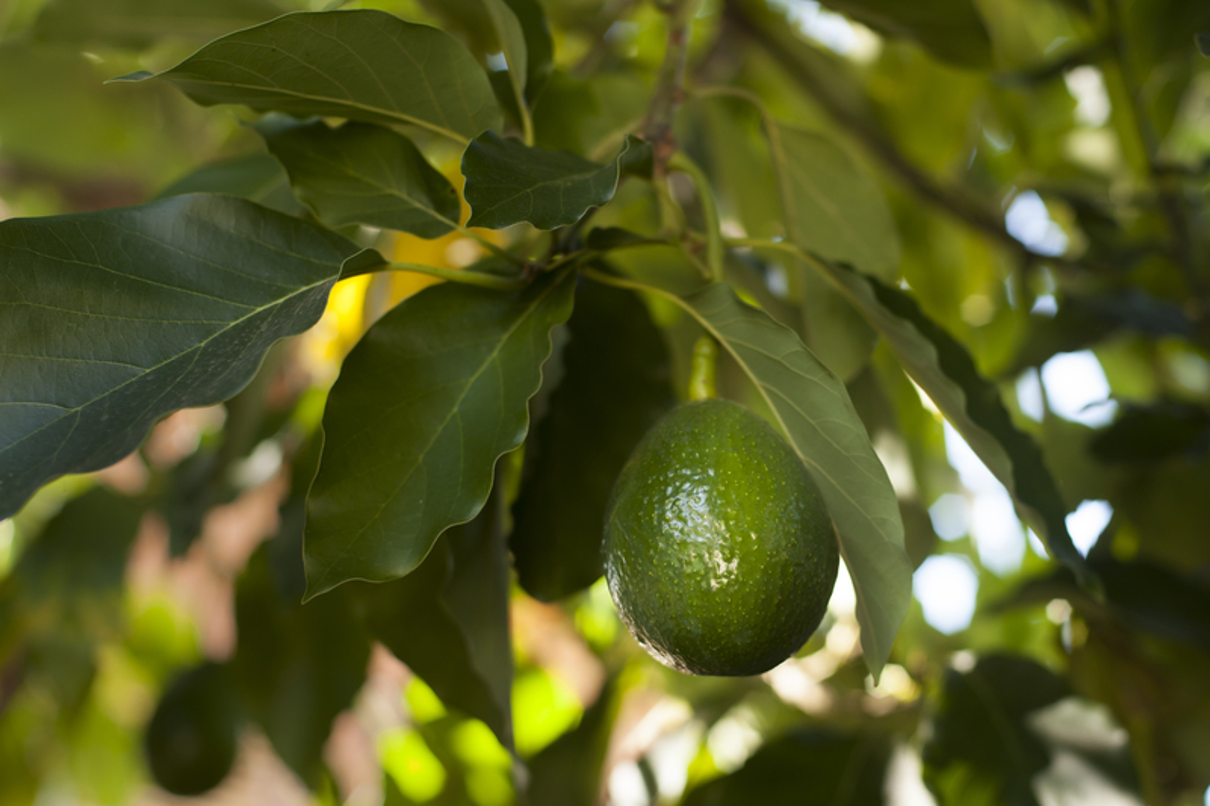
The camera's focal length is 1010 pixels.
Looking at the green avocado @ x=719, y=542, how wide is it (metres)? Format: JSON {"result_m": 0.08}
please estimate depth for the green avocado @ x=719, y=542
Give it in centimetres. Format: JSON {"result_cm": 33}
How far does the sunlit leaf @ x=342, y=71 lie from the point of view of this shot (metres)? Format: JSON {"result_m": 0.36}
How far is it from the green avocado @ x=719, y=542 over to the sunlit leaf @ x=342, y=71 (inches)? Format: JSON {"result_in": 8}
